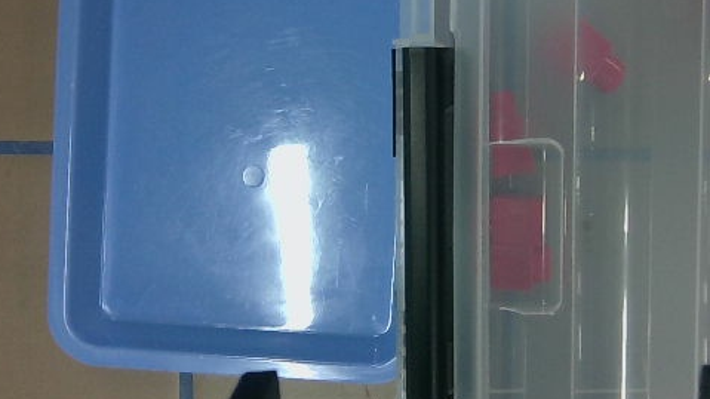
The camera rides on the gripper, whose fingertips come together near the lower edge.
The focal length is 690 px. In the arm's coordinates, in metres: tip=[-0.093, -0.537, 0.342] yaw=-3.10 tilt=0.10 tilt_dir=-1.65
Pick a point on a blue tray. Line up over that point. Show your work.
Blue tray: at (223, 243)
Where the gripper would land: (457, 253)
Gap right in the image ≈ -0.166 m
Gap up in the image ≈ -0.021 m
Image right, in the arm's axes = (cos(yaw), sin(yaw)) = (cos(-3.10), sin(-3.10)) = (-0.999, -0.042)
Image up, in the arm's axes = (-sin(yaw), cos(yaw)) = (0.042, -0.999)
Move = gap right × image right + gap up × image up = -0.166 × (-0.999, -0.042) + (-0.021) × (0.042, -0.999) = (0.165, 0.028) m
Goal = tip + move = (-0.093, -0.537) + (0.165, 0.028) = (0.072, -0.509) m
Length of the move = √(0.165² + 0.028²) = 0.167 m
Lined up before moving (within 0.02 m)? 0.167 ≥ 0.02, so no
